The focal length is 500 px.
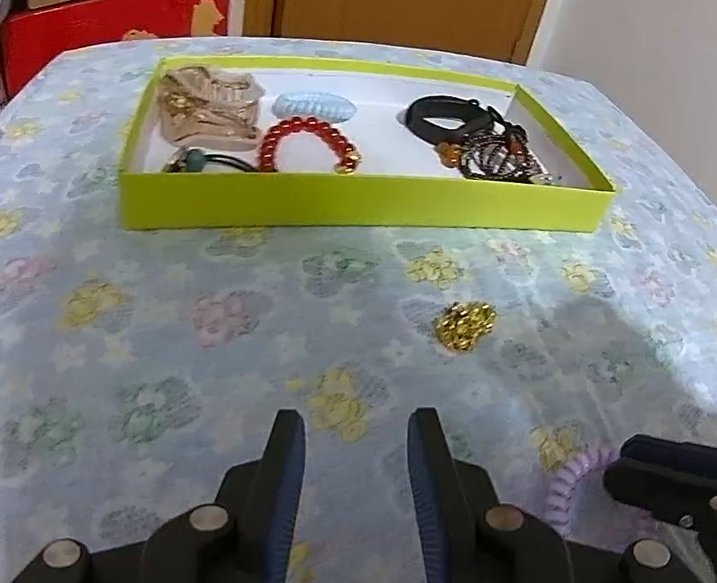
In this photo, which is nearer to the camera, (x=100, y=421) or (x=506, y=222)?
(x=100, y=421)

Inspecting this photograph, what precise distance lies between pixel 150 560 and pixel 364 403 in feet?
0.398

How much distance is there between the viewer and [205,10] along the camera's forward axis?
71.3 cm

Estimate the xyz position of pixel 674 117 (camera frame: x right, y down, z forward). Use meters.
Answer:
(0.866, -0.478, 1.094)

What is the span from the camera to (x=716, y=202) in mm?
1057

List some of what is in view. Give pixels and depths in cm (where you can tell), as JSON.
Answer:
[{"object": "light blue hair tie", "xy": [314, 107]}, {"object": "red box", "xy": [103, 25], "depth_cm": 62.4}, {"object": "lime-green tray", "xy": [361, 208], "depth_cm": 24.3}, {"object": "gold chain", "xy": [464, 323]}]

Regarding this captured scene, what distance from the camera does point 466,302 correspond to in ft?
0.748

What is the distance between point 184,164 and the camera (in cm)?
25.1

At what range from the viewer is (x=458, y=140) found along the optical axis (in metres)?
0.312

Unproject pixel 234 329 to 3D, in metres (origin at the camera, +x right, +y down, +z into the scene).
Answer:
(-0.050, 0.015, 0.195)

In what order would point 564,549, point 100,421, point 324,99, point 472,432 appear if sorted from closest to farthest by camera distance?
point 564,549 → point 100,421 → point 472,432 → point 324,99

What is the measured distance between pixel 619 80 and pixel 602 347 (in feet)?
4.407

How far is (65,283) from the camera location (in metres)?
0.194

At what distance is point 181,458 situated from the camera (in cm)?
15.4

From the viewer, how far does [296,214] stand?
23.7 cm

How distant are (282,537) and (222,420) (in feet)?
0.297

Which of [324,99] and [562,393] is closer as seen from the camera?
[562,393]

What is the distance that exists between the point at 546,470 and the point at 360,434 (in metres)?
0.074
